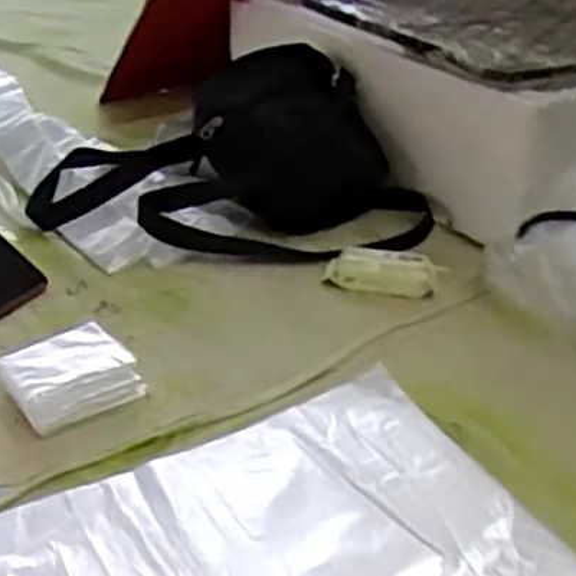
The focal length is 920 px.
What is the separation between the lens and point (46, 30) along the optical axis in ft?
5.059

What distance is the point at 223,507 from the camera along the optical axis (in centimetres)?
56.4

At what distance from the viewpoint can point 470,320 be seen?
753mm

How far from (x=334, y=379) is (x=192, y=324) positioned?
14.1cm

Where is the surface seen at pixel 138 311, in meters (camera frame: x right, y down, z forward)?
(-0.125, 0.020, 0.765)

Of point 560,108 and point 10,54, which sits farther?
point 10,54

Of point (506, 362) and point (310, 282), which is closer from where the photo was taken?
point (506, 362)

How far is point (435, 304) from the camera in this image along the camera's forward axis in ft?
2.542

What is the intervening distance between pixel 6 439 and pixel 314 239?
38.2 centimetres

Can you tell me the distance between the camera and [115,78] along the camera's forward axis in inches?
46.66

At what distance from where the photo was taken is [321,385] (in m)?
0.679

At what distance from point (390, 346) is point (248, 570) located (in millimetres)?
250

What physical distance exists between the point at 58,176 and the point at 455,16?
1.540 ft

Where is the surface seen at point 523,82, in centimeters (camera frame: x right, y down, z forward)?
(20.2, -17.6, 79.9)

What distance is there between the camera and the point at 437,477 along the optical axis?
0.597 m

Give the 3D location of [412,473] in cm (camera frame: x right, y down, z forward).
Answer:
(8.1, 12.1, 59.9)

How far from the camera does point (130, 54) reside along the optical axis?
113.1 cm

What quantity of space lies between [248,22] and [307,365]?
488 mm

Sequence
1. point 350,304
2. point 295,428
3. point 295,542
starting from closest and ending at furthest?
point 295,542 < point 295,428 < point 350,304

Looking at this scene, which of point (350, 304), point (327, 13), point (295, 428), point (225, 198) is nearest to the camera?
point (295, 428)

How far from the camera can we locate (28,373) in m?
0.639

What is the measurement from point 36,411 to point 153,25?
605mm

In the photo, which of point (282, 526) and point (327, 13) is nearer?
point (282, 526)
